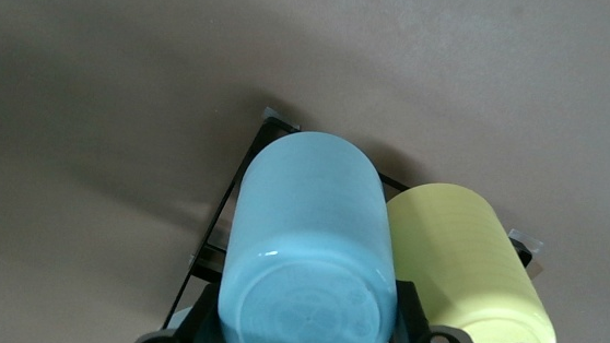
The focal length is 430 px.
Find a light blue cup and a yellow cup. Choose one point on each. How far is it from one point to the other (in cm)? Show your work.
Light blue cup: at (306, 300), depth ≈ 13.1 cm
Yellow cup: at (452, 246), depth ≈ 19.4 cm
Gap across the image ≈ 6.2 cm
Depth gap = 19.4 - 13.1 = 6.3 cm
Total distance = sqrt(gap across the image^2 + depth gap^2) = sqrt(6.2^2 + 6.3^2) = 8.8 cm
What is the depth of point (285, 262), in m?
0.129
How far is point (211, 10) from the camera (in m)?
0.270
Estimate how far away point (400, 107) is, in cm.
29.7
